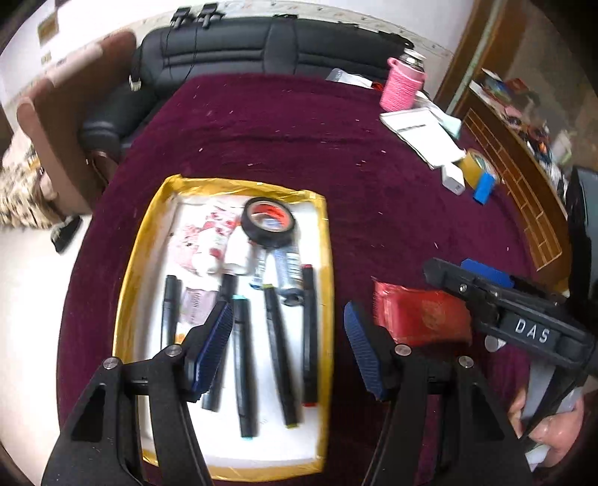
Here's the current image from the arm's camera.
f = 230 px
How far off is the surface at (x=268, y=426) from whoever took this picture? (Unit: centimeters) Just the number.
16.3
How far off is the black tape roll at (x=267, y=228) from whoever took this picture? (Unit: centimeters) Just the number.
22.8
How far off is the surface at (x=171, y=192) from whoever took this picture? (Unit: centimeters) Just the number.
23.3
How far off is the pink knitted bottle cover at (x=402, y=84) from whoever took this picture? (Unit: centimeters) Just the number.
38.0
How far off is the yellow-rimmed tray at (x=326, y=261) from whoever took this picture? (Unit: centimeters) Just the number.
21.2
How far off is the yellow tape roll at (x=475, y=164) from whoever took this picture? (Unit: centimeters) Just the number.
35.2
